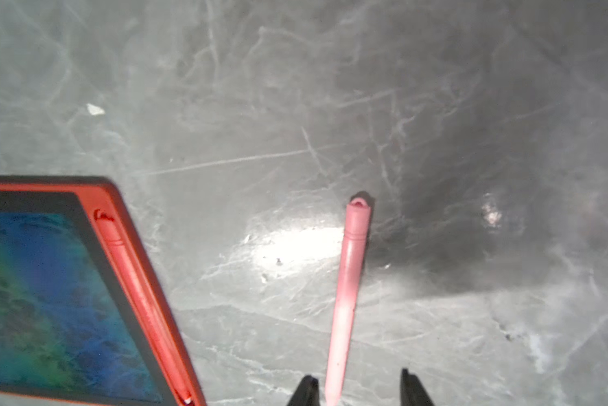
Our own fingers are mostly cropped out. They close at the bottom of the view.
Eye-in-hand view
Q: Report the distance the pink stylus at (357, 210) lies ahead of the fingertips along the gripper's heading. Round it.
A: About 3 cm.
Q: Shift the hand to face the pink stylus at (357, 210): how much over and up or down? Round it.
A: Move 0 cm right and 5 cm up to align with the pink stylus at (357, 210).
